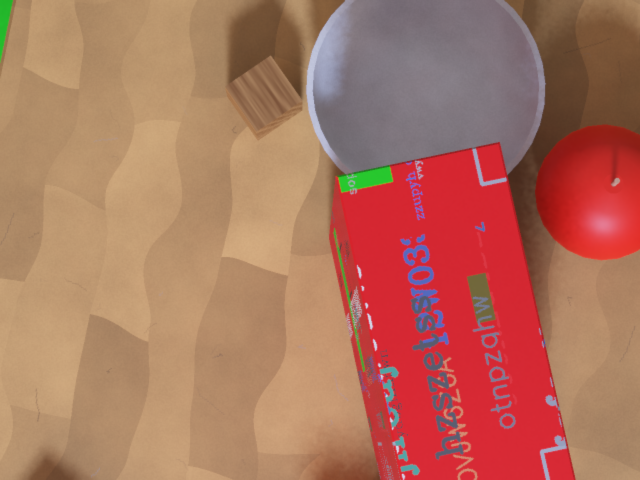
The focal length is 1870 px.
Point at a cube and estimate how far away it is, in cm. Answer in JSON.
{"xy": [264, 98], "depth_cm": 90.3}
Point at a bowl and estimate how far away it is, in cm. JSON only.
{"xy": [424, 81], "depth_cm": 92.8}
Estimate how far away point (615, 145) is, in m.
0.873
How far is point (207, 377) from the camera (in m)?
0.915
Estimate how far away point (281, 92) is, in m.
0.904
